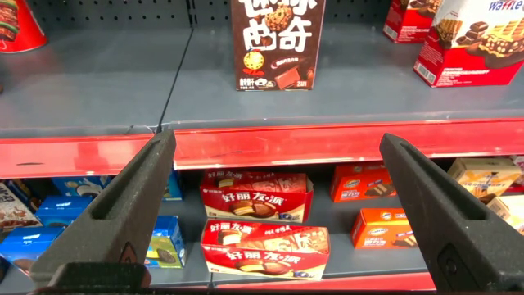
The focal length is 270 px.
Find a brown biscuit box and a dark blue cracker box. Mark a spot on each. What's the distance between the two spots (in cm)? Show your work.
Brown biscuit box: pixel (277, 24), depth ~ 27.0 cm
Dark blue cracker box: pixel (28, 241), depth ~ 48.9 cm
Difference in the image plane ~ 53.1 cm
Depth difference = 48.9 - 27.0 = 21.9 cm
Distance = sqrt(difference in the image plane**2 + depth difference**2) = sqrt(53.1**2 + 21.9**2) = 57.4 cm
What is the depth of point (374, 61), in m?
0.378
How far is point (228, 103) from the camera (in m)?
0.301
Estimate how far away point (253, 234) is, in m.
0.519
